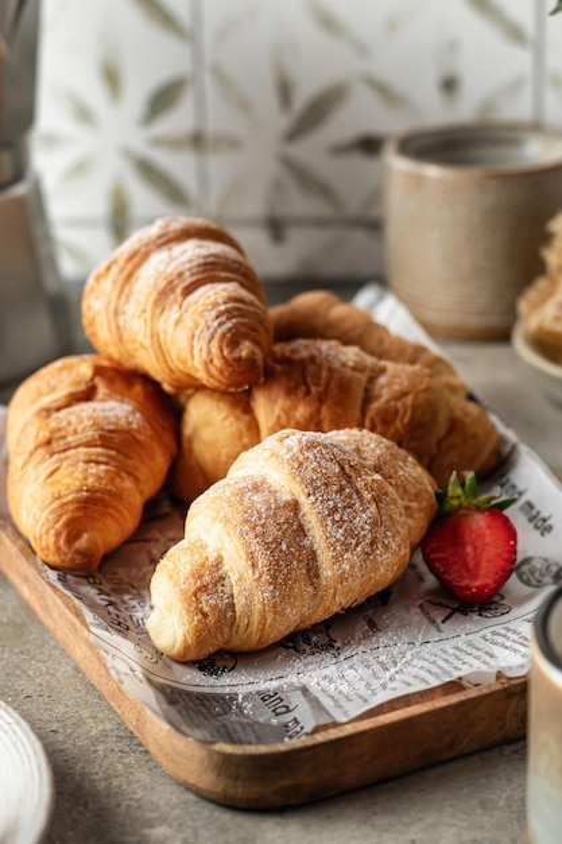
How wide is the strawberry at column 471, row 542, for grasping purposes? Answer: about 3.4cm
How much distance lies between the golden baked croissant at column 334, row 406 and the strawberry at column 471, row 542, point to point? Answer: about 8.1cm
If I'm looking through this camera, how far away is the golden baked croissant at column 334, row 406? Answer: about 68.2cm
